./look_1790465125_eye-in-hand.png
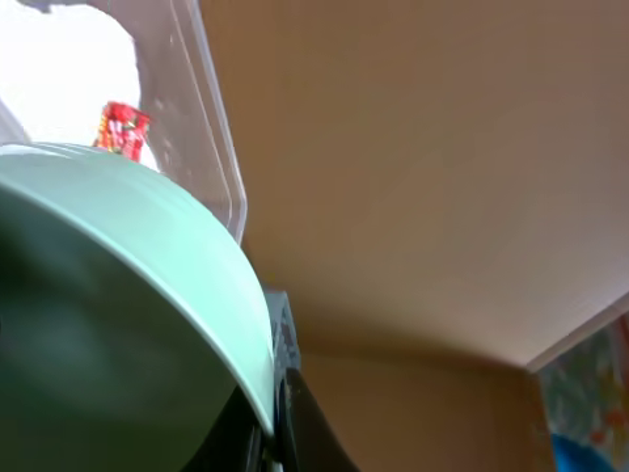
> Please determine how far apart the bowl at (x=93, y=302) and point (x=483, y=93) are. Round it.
The straight-line distance between the bowl at (x=93, y=302) and point (x=483, y=93) is 0.52 meters.
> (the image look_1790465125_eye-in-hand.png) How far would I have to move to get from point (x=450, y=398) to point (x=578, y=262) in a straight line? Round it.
Point (x=450, y=398) and point (x=578, y=262) are 0.64 meters apart.
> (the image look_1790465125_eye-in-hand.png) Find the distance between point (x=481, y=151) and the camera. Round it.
As far as I can tell, point (x=481, y=151) is 0.60 meters from the camera.
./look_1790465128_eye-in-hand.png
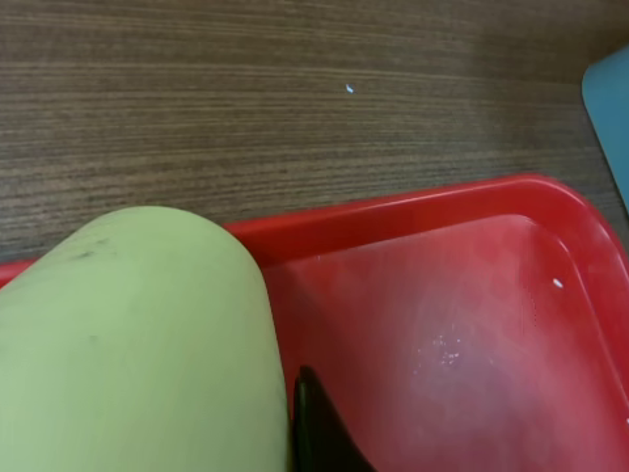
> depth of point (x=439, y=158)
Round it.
The z-distance from the camera to point (x=439, y=158) is 0.20 meters.
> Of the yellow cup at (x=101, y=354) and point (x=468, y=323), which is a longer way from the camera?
When the yellow cup at (x=101, y=354) and point (x=468, y=323) are compared by camera distance, the farther is point (x=468, y=323).
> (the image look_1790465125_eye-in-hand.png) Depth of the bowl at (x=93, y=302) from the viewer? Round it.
From where the picture was taken, the bowl at (x=93, y=302) is about 0.13 meters away.
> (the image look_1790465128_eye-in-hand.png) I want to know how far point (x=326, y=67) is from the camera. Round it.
The estimated depth of point (x=326, y=67) from the camera is 0.19 meters.
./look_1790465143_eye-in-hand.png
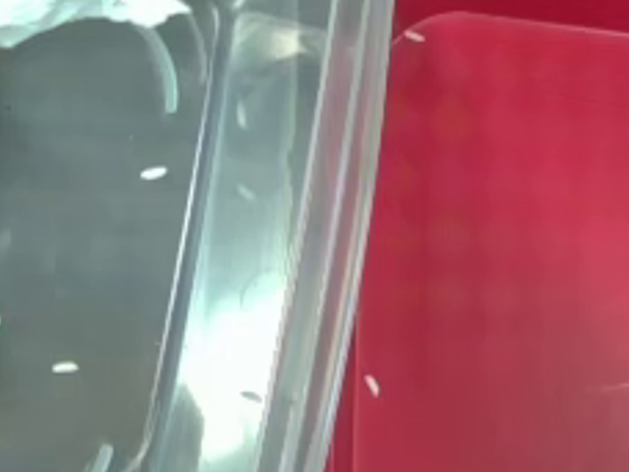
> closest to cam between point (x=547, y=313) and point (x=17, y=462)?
Of point (x=547, y=313) and point (x=17, y=462), the one in front from the camera's view is point (x=17, y=462).
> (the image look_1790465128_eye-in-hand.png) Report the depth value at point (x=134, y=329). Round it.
Looking through the camera, point (x=134, y=329) is about 0.07 meters away.
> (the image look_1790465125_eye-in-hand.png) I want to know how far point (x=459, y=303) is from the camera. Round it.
The camera sees point (x=459, y=303) at a depth of 0.96 meters.
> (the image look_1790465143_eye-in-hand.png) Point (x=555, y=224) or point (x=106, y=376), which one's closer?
Of point (x=106, y=376) and point (x=555, y=224), the lower depth value goes to point (x=106, y=376).
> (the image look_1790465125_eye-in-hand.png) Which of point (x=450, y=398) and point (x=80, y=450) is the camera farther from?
Between point (x=80, y=450) and point (x=450, y=398), the one that lies farther from the camera is point (x=450, y=398).
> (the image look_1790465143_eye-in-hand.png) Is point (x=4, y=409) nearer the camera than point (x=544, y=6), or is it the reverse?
In the depth comparison of point (x=4, y=409) and point (x=544, y=6), the closer one is point (x=4, y=409).
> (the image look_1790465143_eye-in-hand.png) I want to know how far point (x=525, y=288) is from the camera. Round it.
The scene depth at point (x=525, y=288) is 0.28 meters.
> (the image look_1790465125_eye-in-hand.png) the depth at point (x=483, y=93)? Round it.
The z-distance from the camera to point (x=483, y=93) is 0.53 meters.
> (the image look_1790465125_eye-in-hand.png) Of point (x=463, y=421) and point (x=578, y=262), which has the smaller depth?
Of point (x=463, y=421) and point (x=578, y=262), the shallower in depth is point (x=578, y=262).
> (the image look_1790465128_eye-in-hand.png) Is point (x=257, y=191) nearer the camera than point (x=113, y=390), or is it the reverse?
Looking at point (x=257, y=191) and point (x=113, y=390), what sits nearer the lens is point (x=113, y=390).
